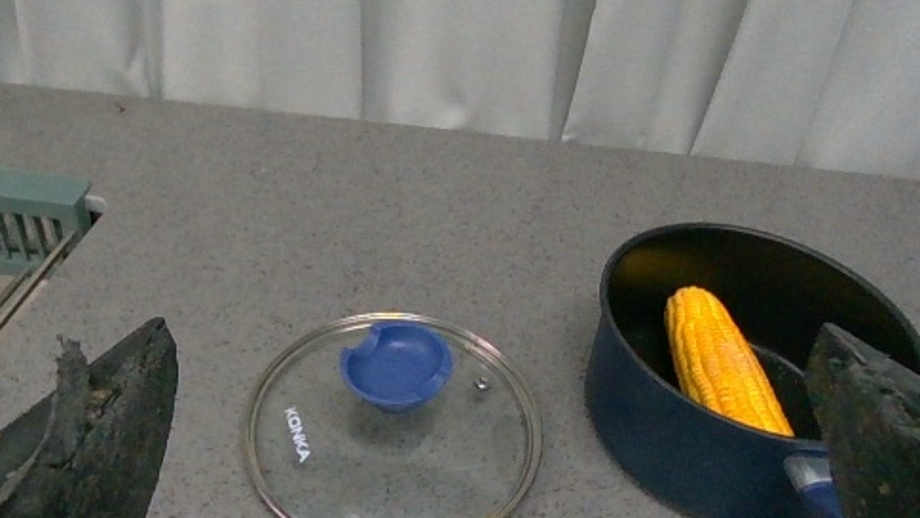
1. how far forward along the gripper's pointing direction is the pot @ (735, 477) relative to the finger tips
17 centimeters more.
2. Is the fingertip distance to the lid @ (406, 473) shorter than 20 centimeters? Reply YES or NO.
NO
3. My hand camera: how far up or down to the pot @ (735, 477) from my aim?
Go 23 centimeters down.
